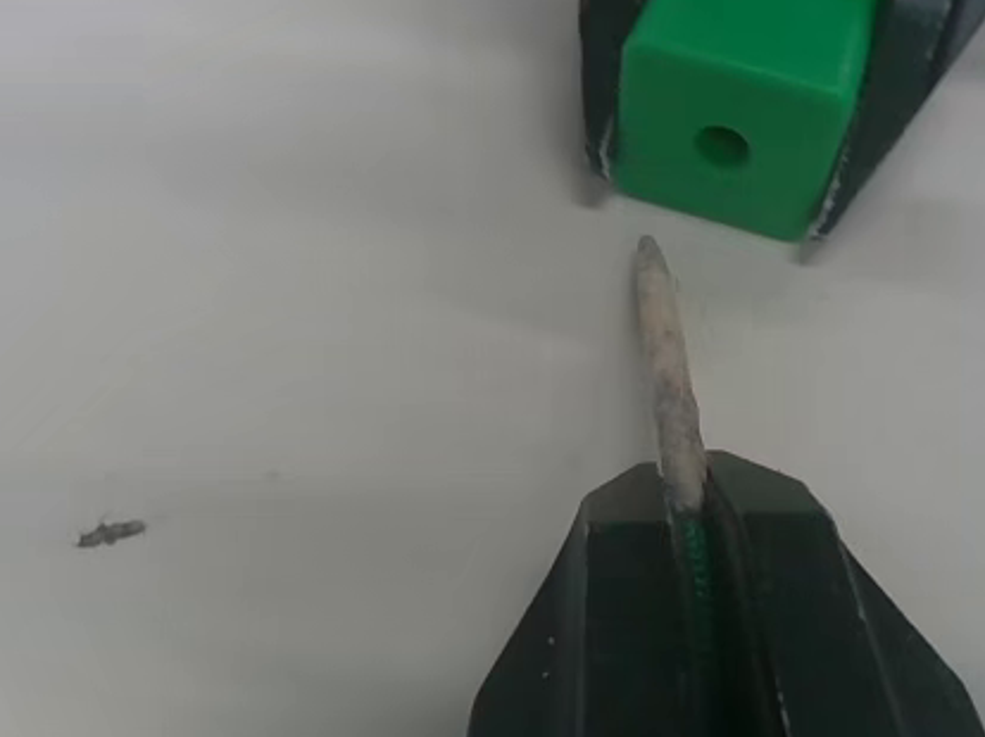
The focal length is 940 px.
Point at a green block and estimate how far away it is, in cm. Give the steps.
Location: (745, 55)
Edge pixels: (628, 41), (856, 102)
Size in pixels = √((856 − 628)² + (102 − 41)²) = 236 px
Physical size ≈ 2.8 cm
Distance from the camera = focal length × physical size ÷ size in pixels = 940 × 2.8 ÷ 236 = 11.2 cm
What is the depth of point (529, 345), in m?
0.118
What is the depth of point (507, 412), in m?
0.112
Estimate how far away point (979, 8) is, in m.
0.113
